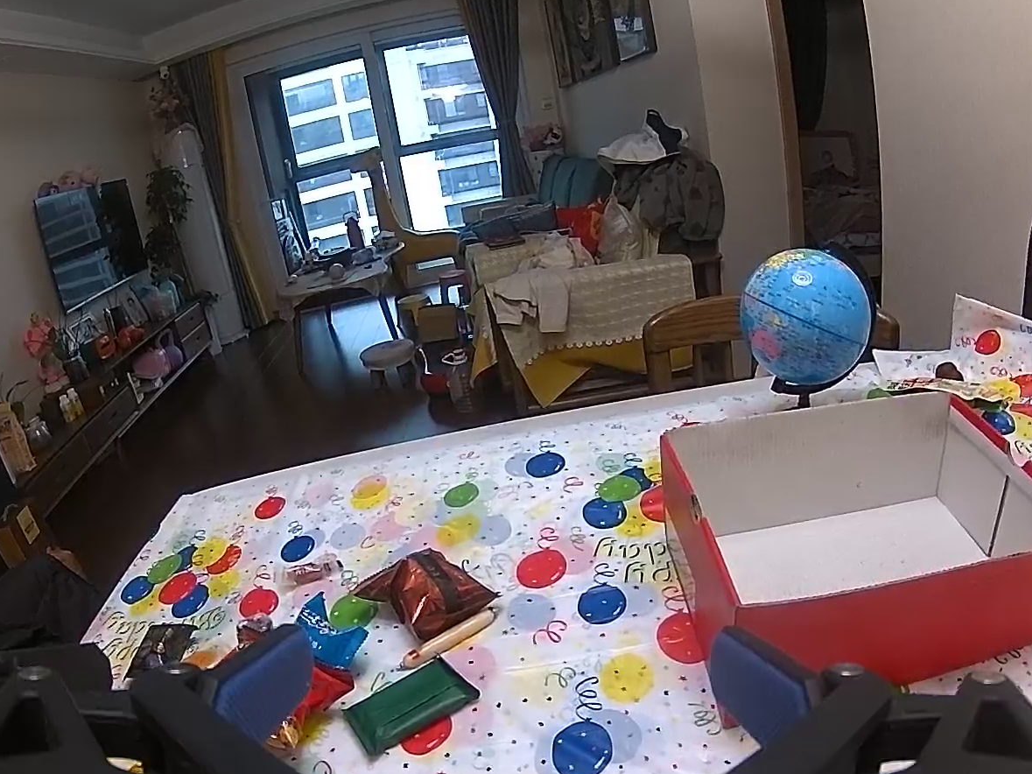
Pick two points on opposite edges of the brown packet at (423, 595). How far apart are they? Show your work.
Real size ≈ 6.1 cm
Endpoints: (404, 623), (448, 560)
Size in pixels = √((448 - 404)² + (623 - 560)²) = 77 px
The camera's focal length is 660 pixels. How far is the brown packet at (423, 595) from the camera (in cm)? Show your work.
Depth = focal length · real size / size in pixels = 660 · 6.1 / 77 = 52.3 cm
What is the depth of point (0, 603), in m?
0.591
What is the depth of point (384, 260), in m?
3.712
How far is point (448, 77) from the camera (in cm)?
421.4
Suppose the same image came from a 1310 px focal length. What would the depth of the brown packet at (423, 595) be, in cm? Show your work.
Depth = focal length · real size / size in pixels = 1310 · 6.1 / 77 = 103.8 cm
